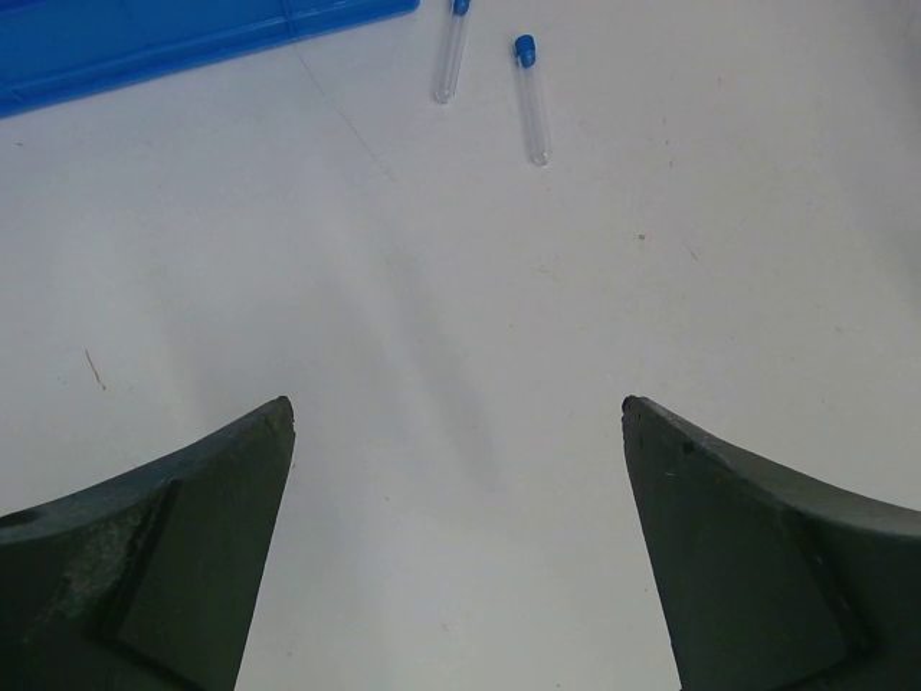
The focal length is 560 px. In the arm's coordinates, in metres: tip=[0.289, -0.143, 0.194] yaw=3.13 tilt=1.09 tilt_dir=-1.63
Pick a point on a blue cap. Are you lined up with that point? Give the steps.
Blue cap: pixel (525, 49)
Where the gripper would land, going straight down: (434, 445)
Gap right in the image ≈ 0.057 m
Gap up in the image ≈ 0.255 m
Image right, in the arm's axes = (cos(yaw), sin(yaw)) = (cos(3.13), sin(3.13)) = (-1.000, 0.012)
Image up, in the arm's axes = (-sin(yaw), cos(yaw)) = (-0.012, -1.000)
Move = gap right × image right + gap up × image up = 0.057 × (-1.000, 0.012) + 0.255 × (-0.012, -1.000) = (-0.060, -0.254) m
Target = tip + move = (0.289, -0.143) + (-0.060, -0.254) = (0.229, -0.397) m
Length of the move = √((-0.060)² + (-0.254)²) = 0.261 m
Lined up (within 0.02 m)? 0.261 ≥ 0.02, so no
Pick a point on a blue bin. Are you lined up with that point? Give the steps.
Blue bin: pixel (65, 49)
Where the gripper would land, going straight down: (434, 445)
Gap right in the image ≈ -0.205 m
Gap up in the image ≈ 0.211 m
Image right, in the arm's axes = (cos(yaw), sin(yaw)) = (cos(3.13), sin(3.13)) = (-1.000, 0.012)
Image up, in the arm's axes = (-sin(yaw), cos(yaw)) = (-0.012, -1.000)
Move = gap right × image right + gap up × image up = -0.205 × (-1.000, 0.012) + 0.211 × (-0.012, -1.000) = (0.202, -0.213) m
Target = tip + move = (0.289, -0.143) + (0.202, -0.213) = (0.491, -0.356) m
Length of the move = √(0.202² + (-0.213)²) = 0.294 m
Lined up (within 0.02 m)? 0.294 ≥ 0.02, so no
